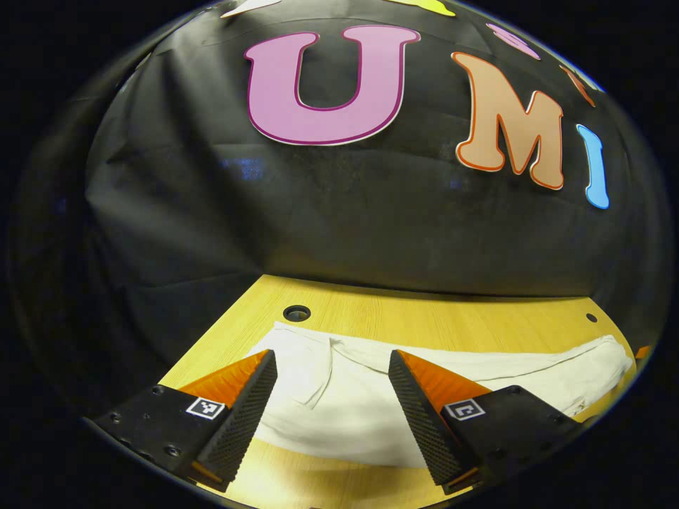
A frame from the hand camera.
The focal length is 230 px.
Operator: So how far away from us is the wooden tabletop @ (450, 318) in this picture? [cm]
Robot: 40.8 cm.
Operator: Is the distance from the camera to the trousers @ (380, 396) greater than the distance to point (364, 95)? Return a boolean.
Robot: False
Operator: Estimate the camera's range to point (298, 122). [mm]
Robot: 318 mm.
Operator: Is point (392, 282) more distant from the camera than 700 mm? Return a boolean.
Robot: False
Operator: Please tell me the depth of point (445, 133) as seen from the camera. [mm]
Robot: 295 mm.
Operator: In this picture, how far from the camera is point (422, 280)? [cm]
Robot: 45.7 cm.
